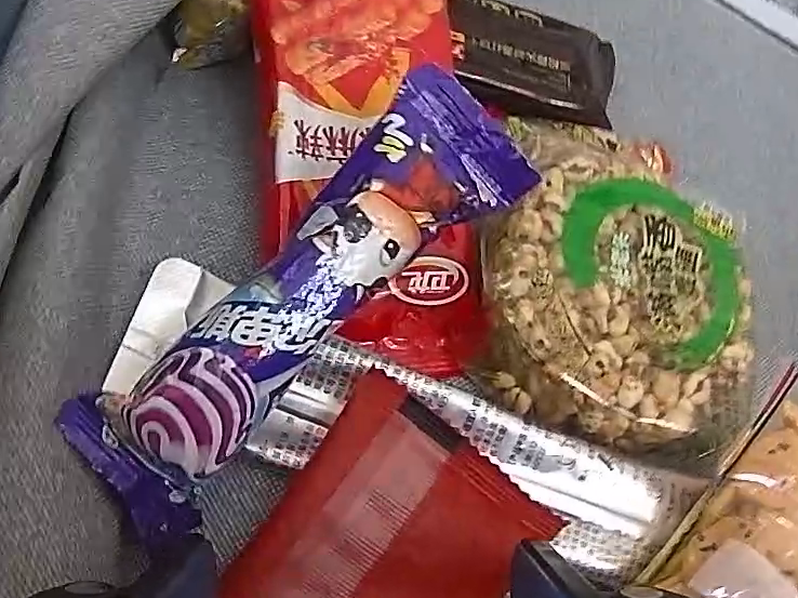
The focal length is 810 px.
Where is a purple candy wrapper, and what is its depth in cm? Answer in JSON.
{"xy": [282, 299], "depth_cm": 16.3}
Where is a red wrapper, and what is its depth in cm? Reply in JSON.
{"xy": [380, 558], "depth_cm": 16.8}
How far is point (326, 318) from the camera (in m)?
0.166
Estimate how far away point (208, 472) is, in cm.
16.5
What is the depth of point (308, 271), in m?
0.164
